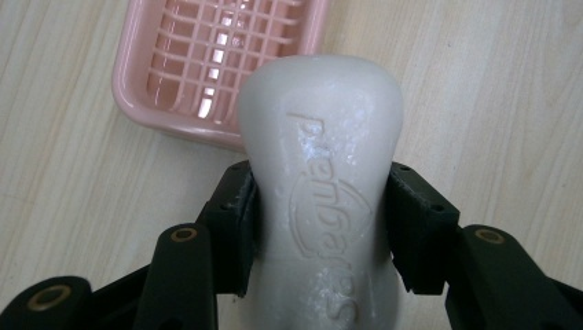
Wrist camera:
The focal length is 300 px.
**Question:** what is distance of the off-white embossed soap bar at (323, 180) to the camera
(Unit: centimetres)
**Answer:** Roughly 7.5 centimetres.

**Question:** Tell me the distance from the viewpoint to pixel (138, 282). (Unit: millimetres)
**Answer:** I'd estimate 66 millimetres.

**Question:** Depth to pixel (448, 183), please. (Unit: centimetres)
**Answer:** The camera is 15.8 centimetres from pixel (448, 183).

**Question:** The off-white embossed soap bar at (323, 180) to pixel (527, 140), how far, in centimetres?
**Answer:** Around 14.5 centimetres.

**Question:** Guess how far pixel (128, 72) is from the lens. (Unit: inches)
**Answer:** Around 5.2 inches.

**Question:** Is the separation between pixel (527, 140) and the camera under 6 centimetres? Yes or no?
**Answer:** No

